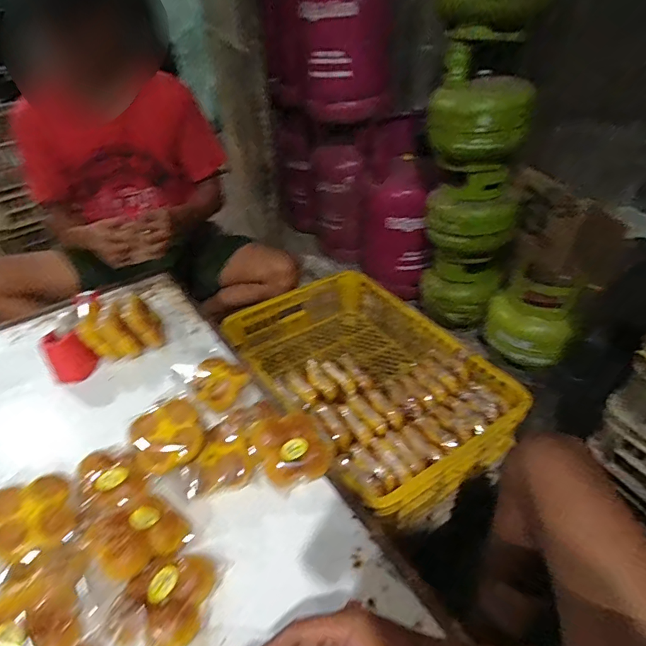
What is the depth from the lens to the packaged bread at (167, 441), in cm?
71.8
